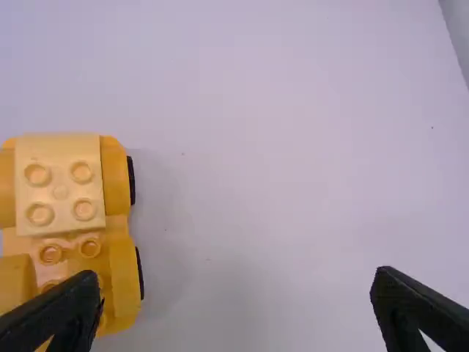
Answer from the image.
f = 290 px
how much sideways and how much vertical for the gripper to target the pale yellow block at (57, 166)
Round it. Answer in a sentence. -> To center the pale yellow block at (57, 166) on the tool axis, the gripper moves 8cm to the left and 3cm up.
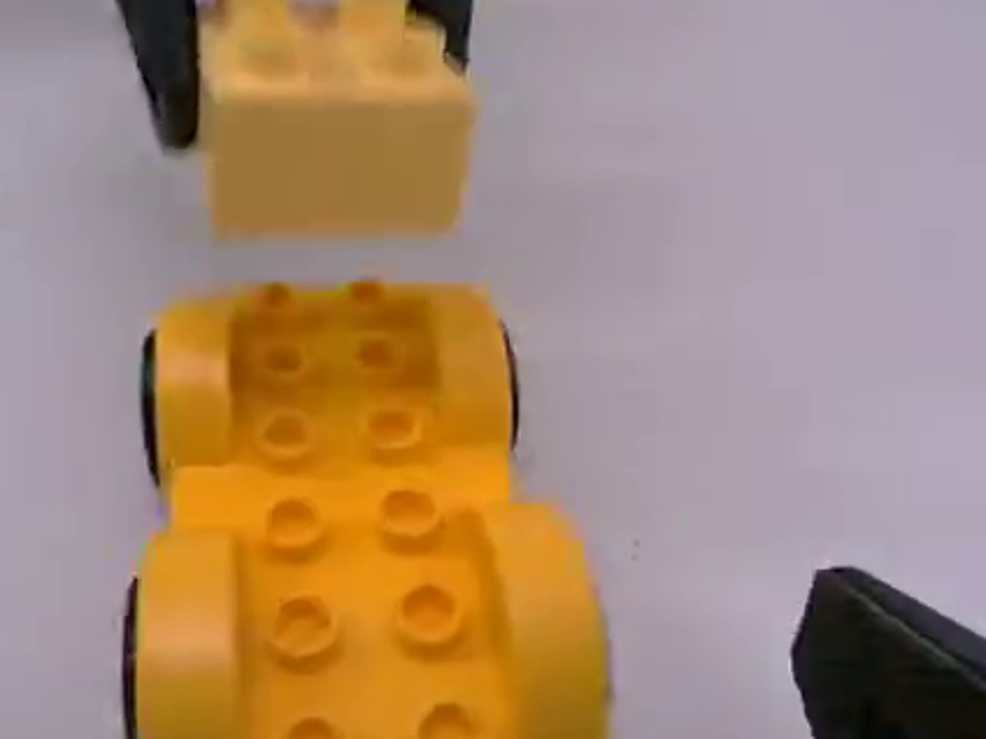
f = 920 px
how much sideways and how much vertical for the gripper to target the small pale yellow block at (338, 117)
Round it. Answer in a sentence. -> To center the small pale yellow block at (338, 117) on the tool axis, the gripper moves 0cm to the left and 4cm up.
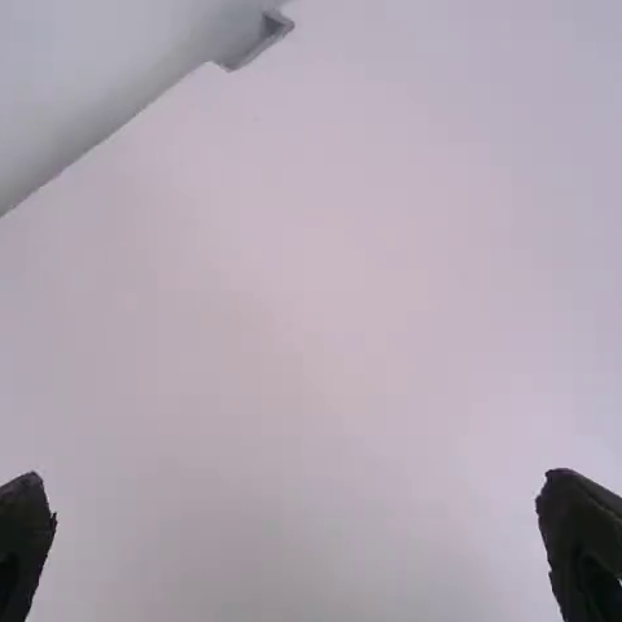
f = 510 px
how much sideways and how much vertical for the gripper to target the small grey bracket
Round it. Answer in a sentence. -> To center the small grey bracket on the tool axis, the gripper moves 2cm to the left and 10cm up.
